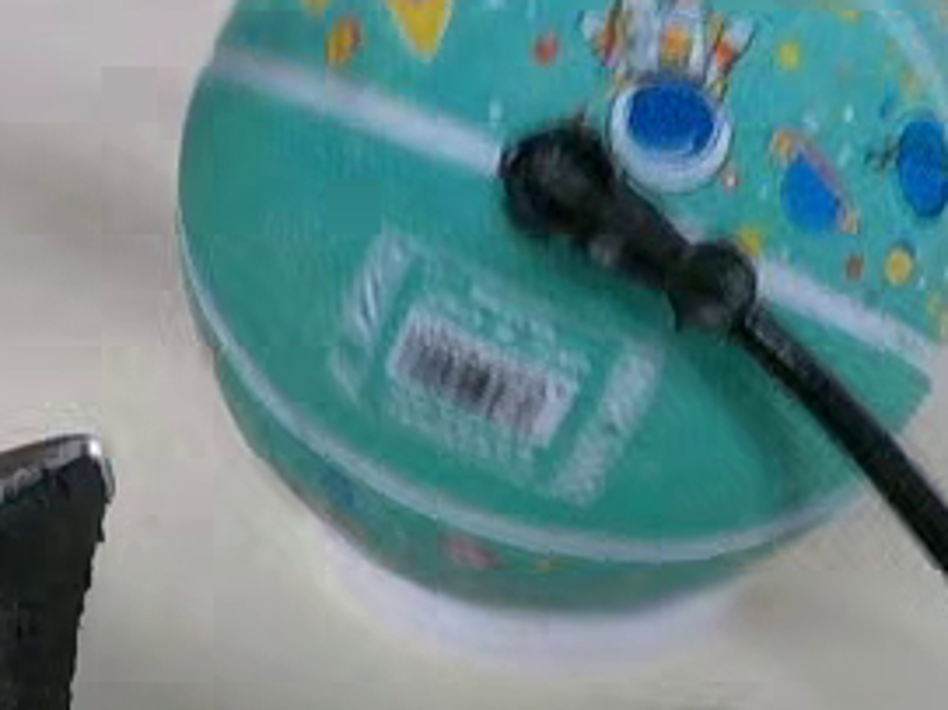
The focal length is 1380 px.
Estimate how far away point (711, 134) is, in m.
0.23
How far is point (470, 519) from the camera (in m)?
0.26
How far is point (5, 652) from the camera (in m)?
0.08
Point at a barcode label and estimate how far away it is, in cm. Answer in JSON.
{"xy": [456, 368], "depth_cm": 24.4}
